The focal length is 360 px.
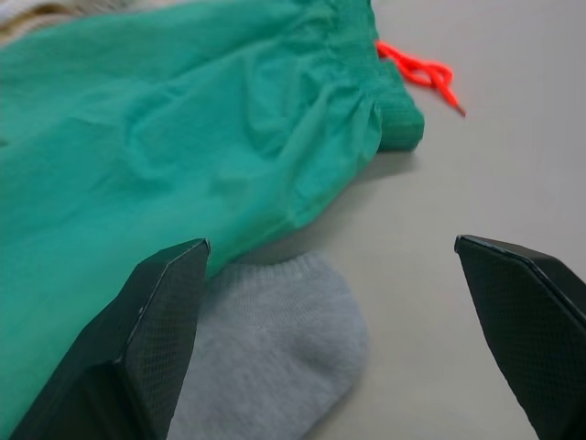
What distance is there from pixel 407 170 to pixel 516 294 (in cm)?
15.8

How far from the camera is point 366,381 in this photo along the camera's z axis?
144 millimetres

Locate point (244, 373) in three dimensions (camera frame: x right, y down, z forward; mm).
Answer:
(-21, 67, 157)

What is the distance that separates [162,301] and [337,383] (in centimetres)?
10.3

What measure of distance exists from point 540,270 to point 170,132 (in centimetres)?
20.0

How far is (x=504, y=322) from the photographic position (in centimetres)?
7.9

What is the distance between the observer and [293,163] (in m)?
0.179

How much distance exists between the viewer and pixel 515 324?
0.247ft

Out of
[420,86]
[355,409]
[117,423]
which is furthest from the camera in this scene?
[420,86]

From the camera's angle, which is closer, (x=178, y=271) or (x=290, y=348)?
(x=178, y=271)

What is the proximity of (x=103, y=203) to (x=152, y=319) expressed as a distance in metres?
0.152

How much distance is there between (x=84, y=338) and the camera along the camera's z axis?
6.0 cm

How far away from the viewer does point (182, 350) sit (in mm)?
77

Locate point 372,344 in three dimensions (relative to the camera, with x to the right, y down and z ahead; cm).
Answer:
(3.4, 5.3, 15.3)

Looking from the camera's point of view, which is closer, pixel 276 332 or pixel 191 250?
pixel 191 250

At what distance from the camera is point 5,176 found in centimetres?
18.9

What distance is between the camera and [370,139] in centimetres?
20.3

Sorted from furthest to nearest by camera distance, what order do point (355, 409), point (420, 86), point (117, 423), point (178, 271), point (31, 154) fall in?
point (420, 86) > point (31, 154) > point (355, 409) > point (178, 271) > point (117, 423)

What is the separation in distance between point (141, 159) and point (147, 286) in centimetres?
15.8

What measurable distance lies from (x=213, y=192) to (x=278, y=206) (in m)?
0.041

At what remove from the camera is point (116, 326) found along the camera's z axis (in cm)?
6.1

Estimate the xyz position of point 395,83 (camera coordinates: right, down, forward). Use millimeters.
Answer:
(68, -91, 239)
